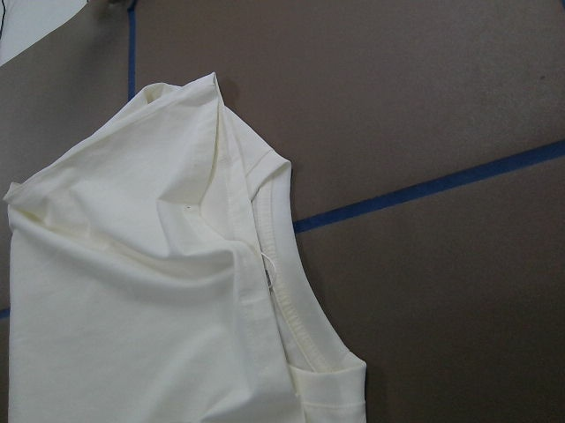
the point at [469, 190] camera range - 267 mm
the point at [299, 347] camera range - 287 mm
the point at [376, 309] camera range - 272 mm
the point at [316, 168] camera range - 325 mm
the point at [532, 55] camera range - 274 mm
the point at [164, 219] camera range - 351 mm
